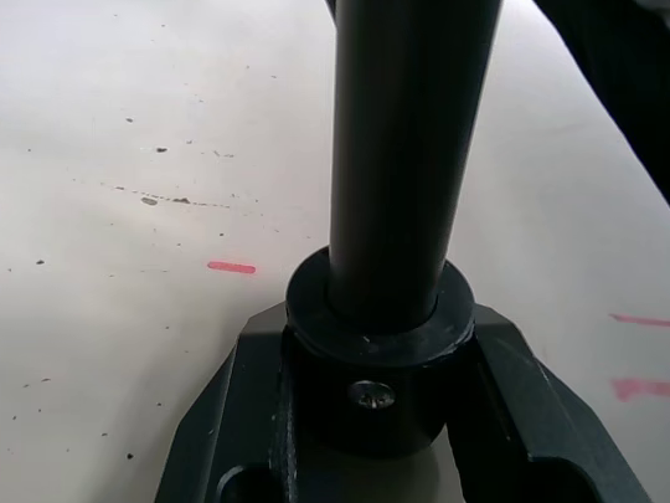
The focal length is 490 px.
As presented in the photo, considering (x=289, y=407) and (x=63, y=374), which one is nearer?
(x=289, y=407)

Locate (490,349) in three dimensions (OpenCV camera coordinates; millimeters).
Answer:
(23, 14, 71)

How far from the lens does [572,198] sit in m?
0.159

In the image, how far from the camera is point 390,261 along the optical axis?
63 millimetres

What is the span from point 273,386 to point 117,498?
0.040 m

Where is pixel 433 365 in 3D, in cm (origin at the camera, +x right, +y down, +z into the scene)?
(1.3, 1.6, 6.6)

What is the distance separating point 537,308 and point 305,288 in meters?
0.071

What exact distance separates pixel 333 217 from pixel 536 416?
3.7 cm

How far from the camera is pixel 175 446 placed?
60mm

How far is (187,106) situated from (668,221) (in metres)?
0.161

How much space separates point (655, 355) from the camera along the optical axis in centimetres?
11.5

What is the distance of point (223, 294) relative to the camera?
0.110 metres

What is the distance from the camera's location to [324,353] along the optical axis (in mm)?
67

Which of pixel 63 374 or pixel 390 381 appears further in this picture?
pixel 63 374

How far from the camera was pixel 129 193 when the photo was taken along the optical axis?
12.8 centimetres

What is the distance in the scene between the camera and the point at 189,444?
6.0 centimetres

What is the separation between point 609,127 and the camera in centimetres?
19.5

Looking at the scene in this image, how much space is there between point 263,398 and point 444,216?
33 millimetres

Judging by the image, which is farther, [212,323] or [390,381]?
[212,323]

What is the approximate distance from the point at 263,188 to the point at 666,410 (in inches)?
4.38

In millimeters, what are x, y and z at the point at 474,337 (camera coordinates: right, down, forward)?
(21, 13, 74)
